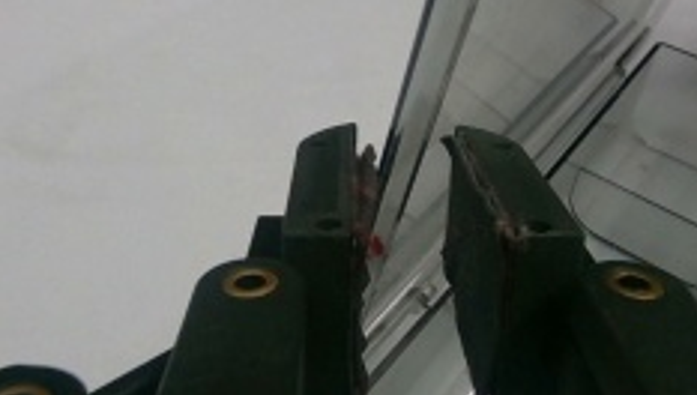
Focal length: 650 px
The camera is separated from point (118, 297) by 8.1 in.
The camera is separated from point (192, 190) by 9.4 in.
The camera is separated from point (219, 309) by 2.7 in.
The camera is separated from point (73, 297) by 8.1 in.
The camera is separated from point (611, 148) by 10.1 in.
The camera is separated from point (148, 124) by 10.3 in.
